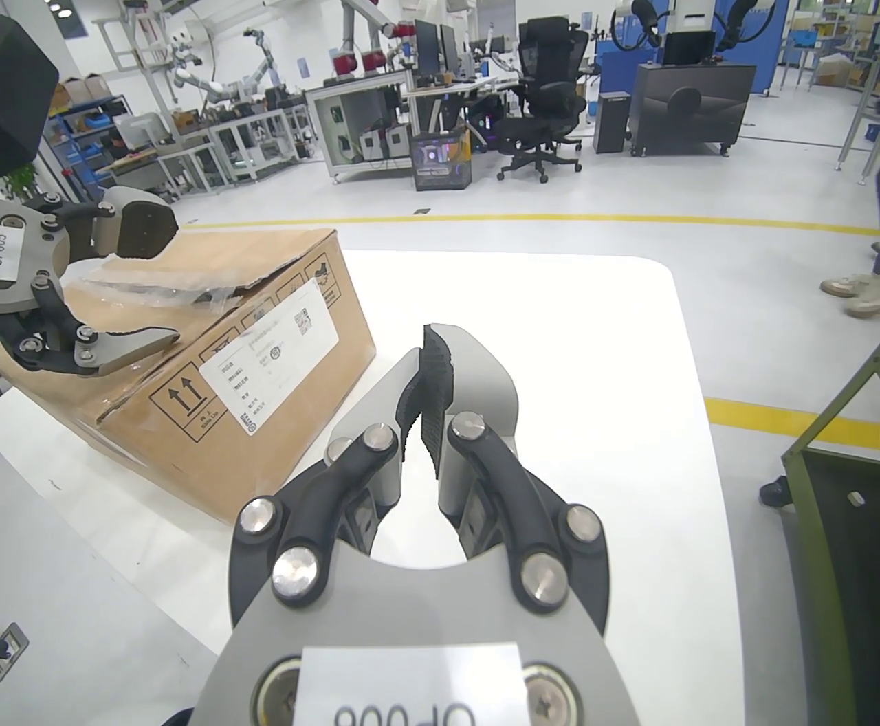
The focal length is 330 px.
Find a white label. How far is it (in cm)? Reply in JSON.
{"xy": [261, 366], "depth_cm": 26.7}
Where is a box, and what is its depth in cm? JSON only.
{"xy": [184, 416], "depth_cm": 21.5}
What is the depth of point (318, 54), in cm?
484.4
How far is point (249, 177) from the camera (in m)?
4.310
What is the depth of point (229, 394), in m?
0.243
